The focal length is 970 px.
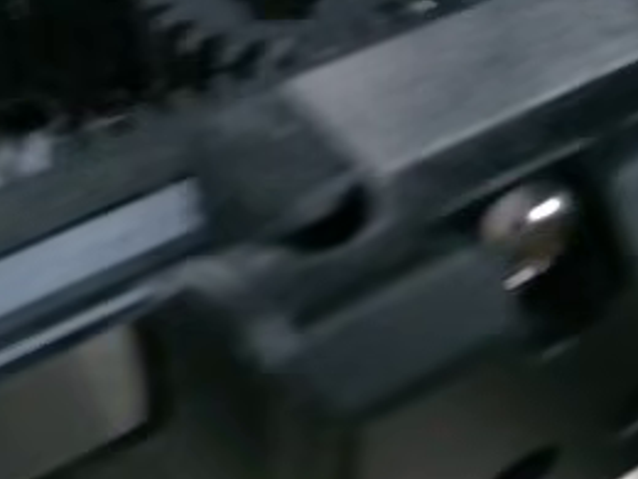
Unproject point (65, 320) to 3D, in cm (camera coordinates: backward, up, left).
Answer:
(-4.4, -0.4, 1.2)

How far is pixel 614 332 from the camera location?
5.2 cm

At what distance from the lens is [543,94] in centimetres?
4.7

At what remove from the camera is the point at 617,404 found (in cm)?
5.5

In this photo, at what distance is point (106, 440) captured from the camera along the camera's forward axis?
0.166 ft

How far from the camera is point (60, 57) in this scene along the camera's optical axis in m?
0.060

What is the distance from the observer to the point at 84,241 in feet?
0.150

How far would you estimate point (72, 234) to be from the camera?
0.046m

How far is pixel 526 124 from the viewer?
4.6 cm

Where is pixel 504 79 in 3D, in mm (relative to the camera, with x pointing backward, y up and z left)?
(-47, 8, -9)

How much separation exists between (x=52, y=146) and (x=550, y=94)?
0.097 ft

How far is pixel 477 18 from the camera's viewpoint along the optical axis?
50 mm

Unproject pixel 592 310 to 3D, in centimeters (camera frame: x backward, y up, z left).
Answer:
(-5.0, -0.4, -1.4)
